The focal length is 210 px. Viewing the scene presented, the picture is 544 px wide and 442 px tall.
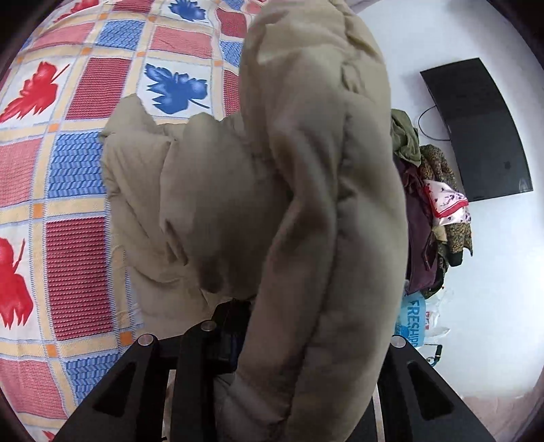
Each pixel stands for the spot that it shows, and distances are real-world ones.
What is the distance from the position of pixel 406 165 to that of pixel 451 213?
241 millimetres

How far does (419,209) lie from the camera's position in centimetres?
59.8

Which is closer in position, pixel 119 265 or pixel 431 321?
pixel 119 265

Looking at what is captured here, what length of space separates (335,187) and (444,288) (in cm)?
105.9

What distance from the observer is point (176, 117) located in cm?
28.2

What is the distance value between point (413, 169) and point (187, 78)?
0.740 m

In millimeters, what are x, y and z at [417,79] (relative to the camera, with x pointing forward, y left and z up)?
(717, -797, 851)

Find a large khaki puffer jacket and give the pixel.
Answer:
[306, 190]

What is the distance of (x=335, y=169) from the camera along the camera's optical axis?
2.38 inches

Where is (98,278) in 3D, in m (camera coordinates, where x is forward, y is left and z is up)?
(0.183, 0.211, -0.056)

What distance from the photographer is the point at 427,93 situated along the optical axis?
71.5 centimetres

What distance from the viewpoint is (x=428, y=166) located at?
59.9cm

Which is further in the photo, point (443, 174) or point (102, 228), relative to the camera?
point (443, 174)

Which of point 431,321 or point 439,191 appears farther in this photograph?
point 431,321

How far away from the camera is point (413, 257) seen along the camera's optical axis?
544 millimetres

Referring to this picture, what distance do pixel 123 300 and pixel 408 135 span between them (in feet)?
2.914

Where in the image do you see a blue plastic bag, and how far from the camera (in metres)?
[411,320], 0.718 metres

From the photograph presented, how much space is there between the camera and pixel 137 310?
0.214 metres

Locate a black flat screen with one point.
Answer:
(476, 129)

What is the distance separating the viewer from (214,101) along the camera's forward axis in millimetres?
334
